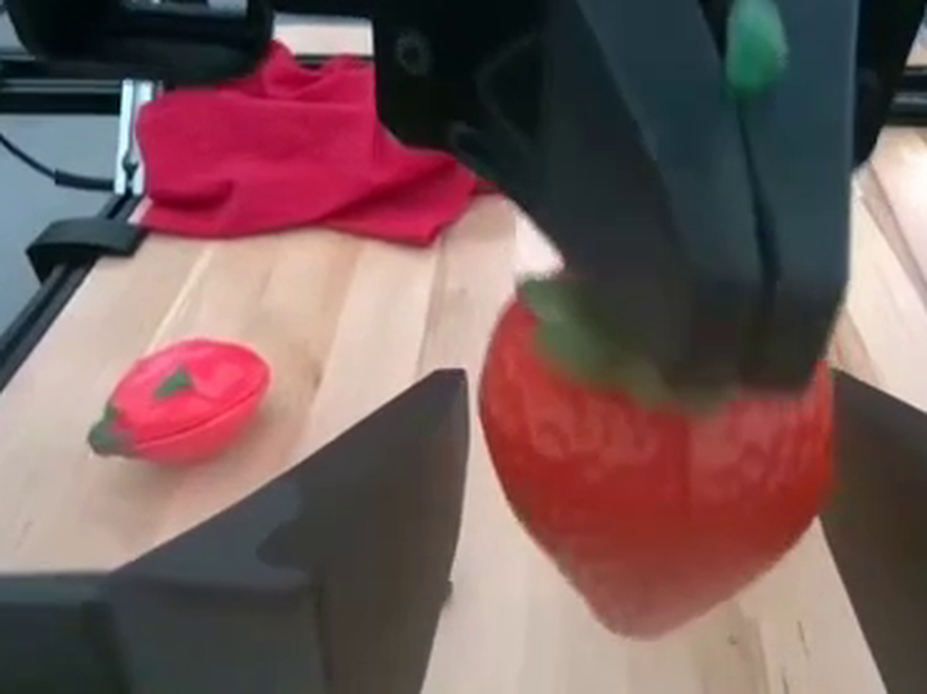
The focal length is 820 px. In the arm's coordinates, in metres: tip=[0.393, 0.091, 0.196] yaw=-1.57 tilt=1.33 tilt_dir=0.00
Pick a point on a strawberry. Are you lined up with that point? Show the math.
Strawberry: pixel (650, 457)
Where the gripper would land if lowered straight down: (648, 393)
Gap right in the image: about -0.002 m
Gap up in the image: about -0.023 m
Image right, in the arm's axes = (cos(yaw), sin(yaw)) = (cos(-1.57), sin(-1.57)) = (0.001, -1.000)
Image up, in the arm's axes = (-sin(yaw), cos(yaw)) = (1.000, 0.001)
Move = gap right * image right + gap up * image up = -0.002 * (0.001, -1.000) + (-0.023) * (1.000, 0.001) = (-0.023, 0.002) m
Goal = tip + move = (0.393, 0.091) + (-0.023, 0.002) = (0.370, 0.093) m
Distance to move = sqrt((-0.023)^2 + 0.002^2) = 0.023 m
Lined up (within 0.02 m)? 0.023 >= 0.02, so no
